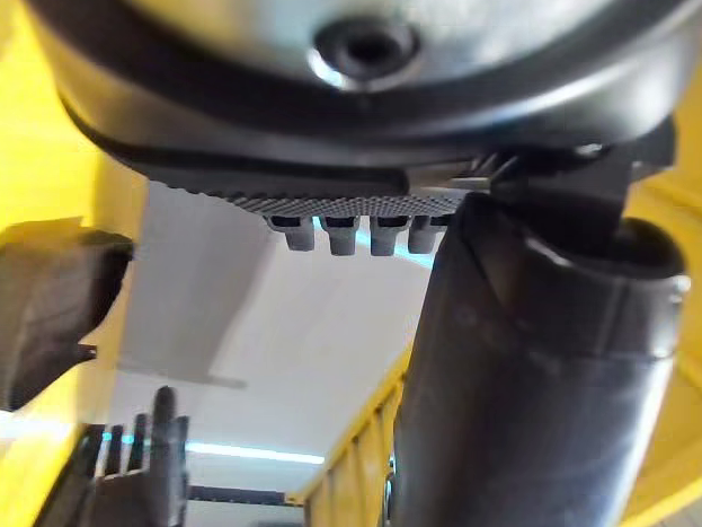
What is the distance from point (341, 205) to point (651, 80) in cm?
5.8

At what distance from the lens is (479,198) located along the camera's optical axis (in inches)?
2.28

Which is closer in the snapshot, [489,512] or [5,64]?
[489,512]

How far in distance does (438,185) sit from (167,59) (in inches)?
1.73

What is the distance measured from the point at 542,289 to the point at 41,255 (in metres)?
0.330

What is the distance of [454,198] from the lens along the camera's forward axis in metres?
0.067

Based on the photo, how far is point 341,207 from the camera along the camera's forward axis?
0.084m

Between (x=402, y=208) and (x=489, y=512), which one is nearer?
(x=489, y=512)

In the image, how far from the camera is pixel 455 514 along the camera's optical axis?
5.8 centimetres

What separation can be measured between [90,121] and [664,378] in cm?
8.8

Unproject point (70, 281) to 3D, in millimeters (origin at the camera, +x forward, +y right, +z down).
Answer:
(286, -230, 15)

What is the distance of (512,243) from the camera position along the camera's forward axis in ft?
0.159

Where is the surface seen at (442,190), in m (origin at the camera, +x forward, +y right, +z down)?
(0.064, 0.017, -0.014)

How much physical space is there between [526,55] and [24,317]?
316mm

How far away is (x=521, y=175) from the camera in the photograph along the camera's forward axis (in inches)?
2.03

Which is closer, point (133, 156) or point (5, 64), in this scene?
point (133, 156)

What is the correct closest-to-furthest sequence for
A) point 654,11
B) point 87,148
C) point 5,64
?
point 654,11, point 5,64, point 87,148

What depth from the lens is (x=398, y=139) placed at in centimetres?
5.0

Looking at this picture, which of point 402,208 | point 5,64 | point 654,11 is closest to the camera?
point 654,11

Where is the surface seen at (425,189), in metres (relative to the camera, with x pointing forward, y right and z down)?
(0.064, 0.014, -0.014)

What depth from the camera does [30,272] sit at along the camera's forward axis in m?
0.247

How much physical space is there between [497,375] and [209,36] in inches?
2.37

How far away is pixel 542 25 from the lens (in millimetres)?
40
